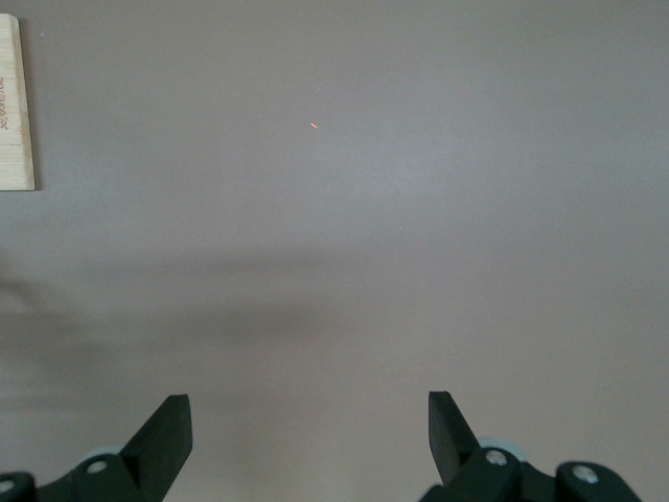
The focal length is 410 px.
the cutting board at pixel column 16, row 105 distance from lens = 0.562 m
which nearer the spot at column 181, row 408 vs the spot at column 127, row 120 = the spot at column 181, row 408
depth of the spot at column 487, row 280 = 0.612 m
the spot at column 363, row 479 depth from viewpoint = 0.649 m
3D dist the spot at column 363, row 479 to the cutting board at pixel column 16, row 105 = 0.760 m
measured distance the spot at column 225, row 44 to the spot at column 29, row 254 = 0.427 m
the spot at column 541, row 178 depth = 0.594 m
